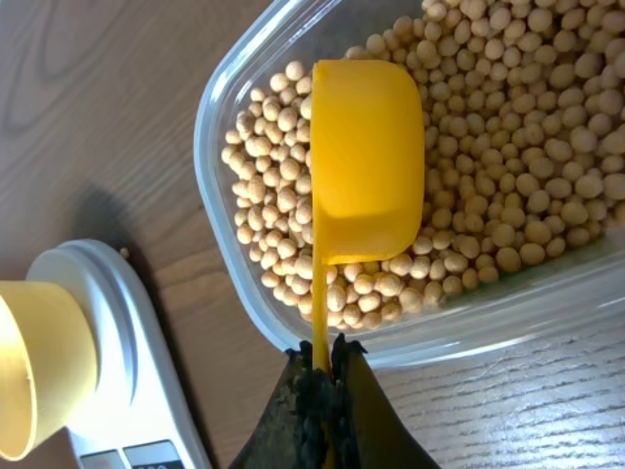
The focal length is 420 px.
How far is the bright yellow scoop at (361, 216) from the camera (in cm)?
11.8
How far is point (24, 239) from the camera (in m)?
0.419
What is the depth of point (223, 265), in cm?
26.1
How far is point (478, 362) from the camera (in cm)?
18.1
